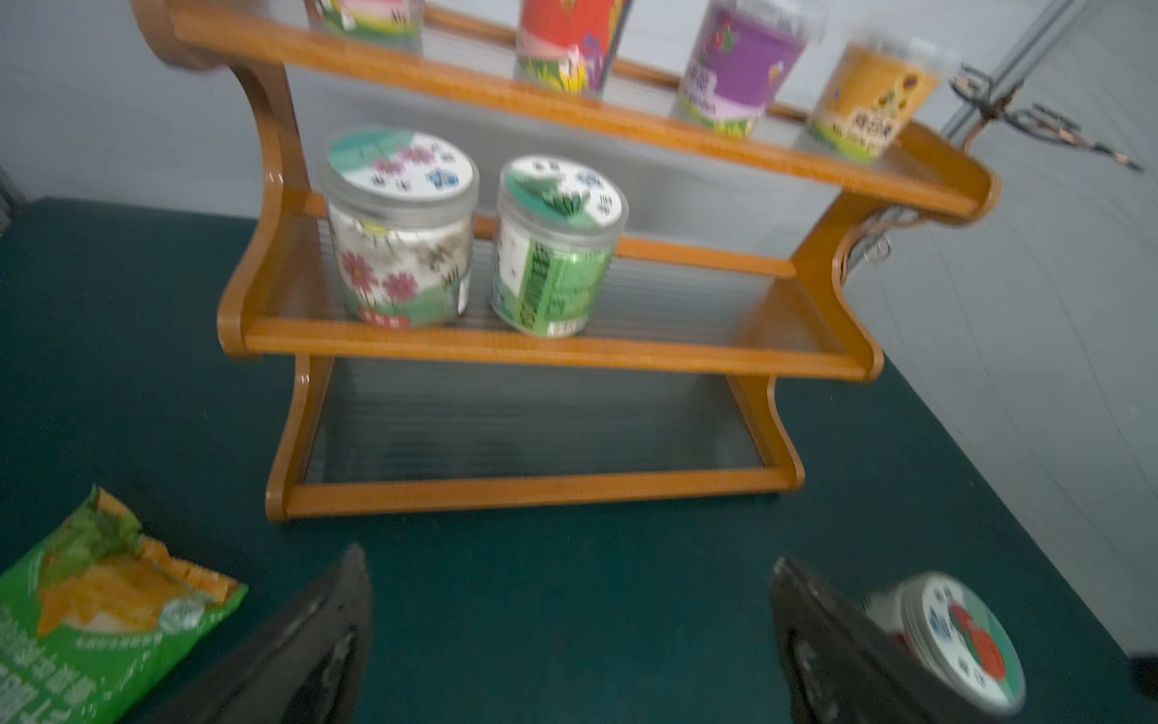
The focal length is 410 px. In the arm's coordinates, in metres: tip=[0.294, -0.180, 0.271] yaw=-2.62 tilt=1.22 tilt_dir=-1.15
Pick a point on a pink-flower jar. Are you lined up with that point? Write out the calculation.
Pink-flower jar: pixel (400, 182)
Where the gripper would land if lowered straight down: (473, 686)
Error right in the image ≈ -0.087 m
Error up in the image ≈ 0.174 m
Image right, in the arm's axes = (cos(yaw), sin(yaw)) = (cos(-2.62), sin(-2.62)) = (-0.867, -0.498)
Image up, in the arm's axes = (-sin(yaw), cos(yaw)) = (0.498, -0.867)
Move = error right × image right + error up × image up = -0.087 × (-0.867, -0.498) + 0.174 × (0.498, -0.867) = (0.162, -0.108) m
Goal = tip + move = (0.294, -0.180) + (0.162, -0.108) = (0.456, -0.288) m
Length of the move = √(0.162² + (-0.108)²) = 0.195 m
Lined up (within 0.02 m)? 0.195 ≥ 0.02, so no
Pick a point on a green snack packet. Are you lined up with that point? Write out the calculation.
Green snack packet: pixel (106, 609)
Where the gripper would land if lowered straight down: (473, 686)
Error right in the image ≈ -0.214 m
Error up in the image ≈ 0.025 m
Image right, in the arm's axes = (cos(yaw), sin(yaw)) = (cos(-2.62), sin(-2.62)) = (-0.867, -0.498)
Image up, in the arm's axes = (-sin(yaw), cos(yaw)) = (0.498, -0.867)
Move = error right × image right + error up × image up = -0.214 × (-0.867, -0.498) + 0.025 × (0.498, -0.867) = (0.198, 0.085) m
Goal = tip + move = (0.294, -0.180) + (0.198, 0.085) = (0.492, -0.095) m
Length of the move = √(0.198² + 0.085²) = 0.215 m
Lined up (within 0.02 m)? 0.215 ≥ 0.02, so no
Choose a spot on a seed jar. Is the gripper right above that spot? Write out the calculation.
Seed jar: pixel (561, 207)
Where the gripper would land if lowered straight down: (473, 686)
Error right in the image ≈ -0.001 m
Error up in the image ≈ 0.192 m
Image right, in the arm's axes = (cos(yaw), sin(yaw)) = (cos(-2.62), sin(-2.62)) = (-0.867, -0.498)
Image up, in the arm's axes = (-sin(yaw), cos(yaw)) = (0.498, -0.867)
Move = error right × image right + error up × image up = -0.001 × (-0.867, -0.498) + 0.192 × (0.498, -0.867) = (0.096, -0.166) m
Goal = tip + move = (0.294, -0.180) + (0.096, -0.166) = (0.390, -0.346) m
Length of the move = √(0.096² + (-0.166)²) = 0.192 m
Lined up (within 0.02 m)? 0.192 ≥ 0.02, so no
